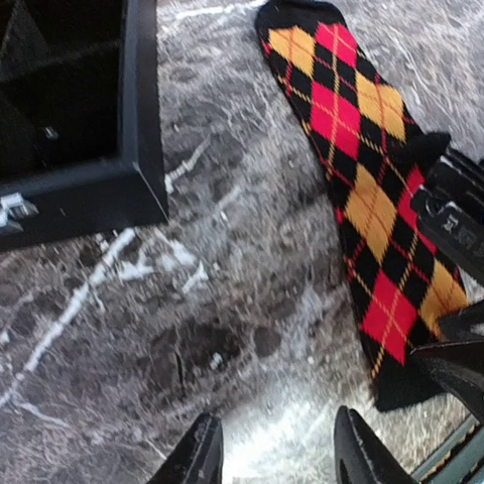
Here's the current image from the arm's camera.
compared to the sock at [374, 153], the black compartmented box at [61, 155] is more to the left in this shot.
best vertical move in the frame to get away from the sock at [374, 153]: down
